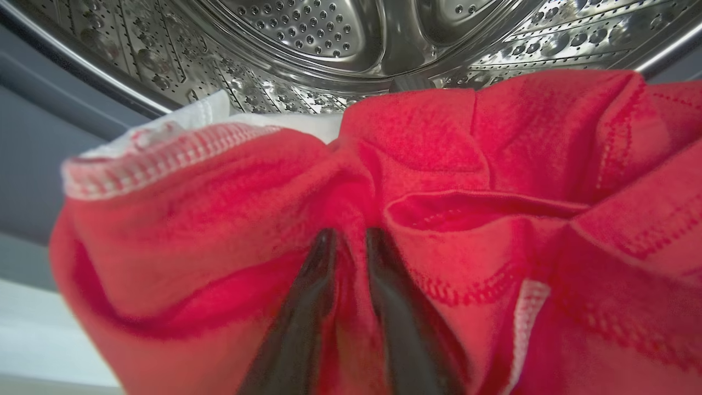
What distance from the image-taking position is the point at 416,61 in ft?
1.121

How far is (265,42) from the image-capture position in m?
0.338

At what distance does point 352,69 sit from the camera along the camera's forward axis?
361 millimetres

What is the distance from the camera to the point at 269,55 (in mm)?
345

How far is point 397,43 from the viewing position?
334 millimetres
